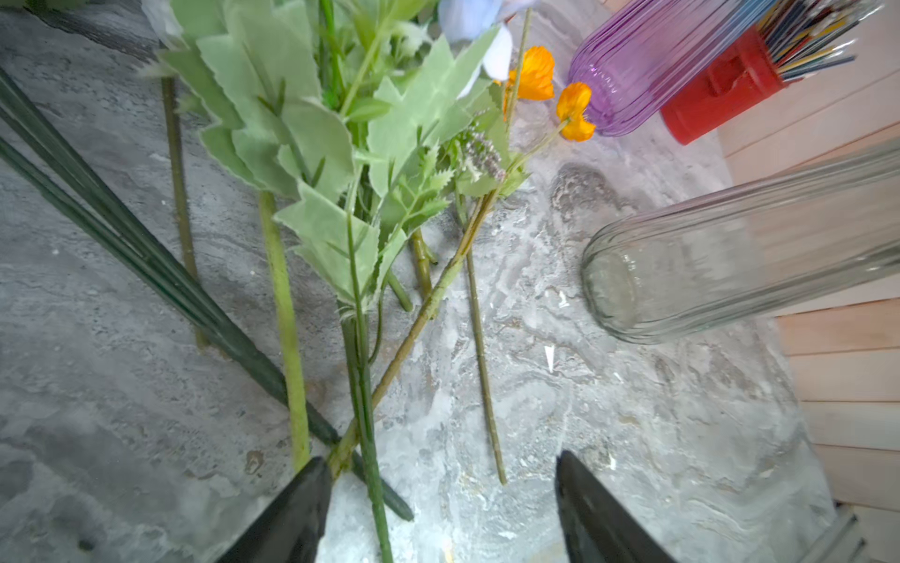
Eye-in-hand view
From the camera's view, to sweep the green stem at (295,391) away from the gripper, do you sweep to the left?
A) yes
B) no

A) yes

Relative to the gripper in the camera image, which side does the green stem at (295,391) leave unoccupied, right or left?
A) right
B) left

A) right

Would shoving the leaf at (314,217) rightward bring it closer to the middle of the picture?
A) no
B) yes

B) yes

